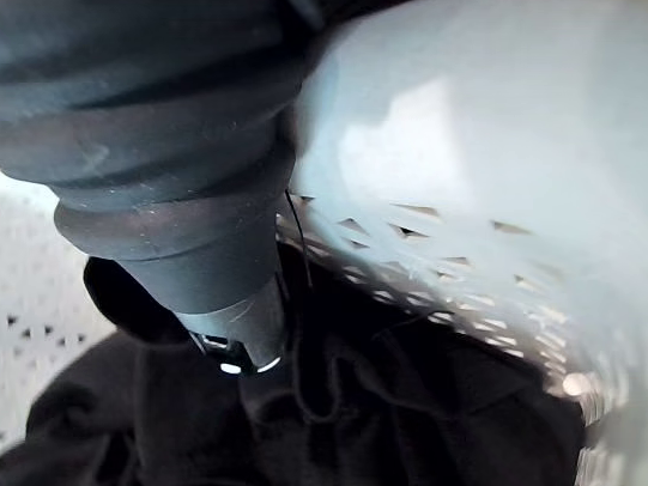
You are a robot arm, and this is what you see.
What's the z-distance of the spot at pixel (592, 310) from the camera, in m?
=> 0.082 m
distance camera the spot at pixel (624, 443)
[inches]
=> 3.2 in
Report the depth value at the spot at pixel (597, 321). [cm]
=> 7.6 cm
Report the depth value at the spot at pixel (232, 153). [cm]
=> 5.6 cm
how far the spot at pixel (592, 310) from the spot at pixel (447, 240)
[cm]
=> 3.7 cm
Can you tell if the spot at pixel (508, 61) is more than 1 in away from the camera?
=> yes
